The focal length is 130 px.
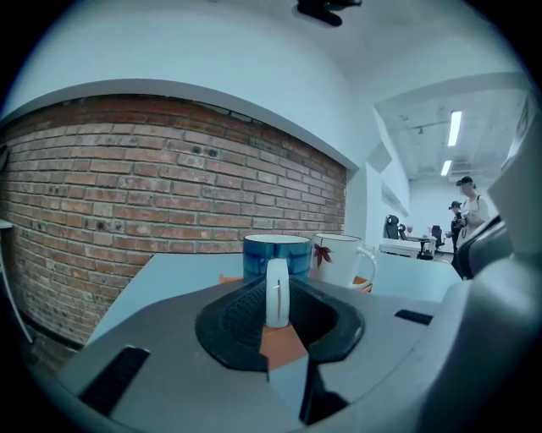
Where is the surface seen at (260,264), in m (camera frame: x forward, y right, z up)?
(0.113, -0.012, -0.044)

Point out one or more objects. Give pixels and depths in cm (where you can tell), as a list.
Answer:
- brick wall (128, 170)
- red leaf (322, 253): 17.0 cm
- blue cup (277, 254): 11.2 cm

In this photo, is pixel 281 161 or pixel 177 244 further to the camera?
pixel 281 161

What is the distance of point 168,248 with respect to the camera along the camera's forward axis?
1.355ft

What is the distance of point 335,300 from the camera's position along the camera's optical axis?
0.197 ft

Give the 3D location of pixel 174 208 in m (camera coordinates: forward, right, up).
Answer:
(0.427, -0.384, 0.029)

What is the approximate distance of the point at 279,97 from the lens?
0.498m

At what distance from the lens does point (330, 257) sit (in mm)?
161

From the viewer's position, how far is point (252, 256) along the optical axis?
0.380ft

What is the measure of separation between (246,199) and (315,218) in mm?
471

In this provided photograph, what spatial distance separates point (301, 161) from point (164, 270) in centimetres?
83.2

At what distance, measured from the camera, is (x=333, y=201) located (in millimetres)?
918

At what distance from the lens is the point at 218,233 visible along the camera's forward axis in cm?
51.7

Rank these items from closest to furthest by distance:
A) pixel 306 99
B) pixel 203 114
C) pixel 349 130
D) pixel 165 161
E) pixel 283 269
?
pixel 283 269, pixel 165 161, pixel 203 114, pixel 306 99, pixel 349 130

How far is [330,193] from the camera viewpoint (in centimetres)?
89.9

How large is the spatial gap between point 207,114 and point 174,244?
59.1 cm

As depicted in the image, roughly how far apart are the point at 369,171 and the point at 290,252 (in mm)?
1199

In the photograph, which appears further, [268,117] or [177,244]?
[268,117]
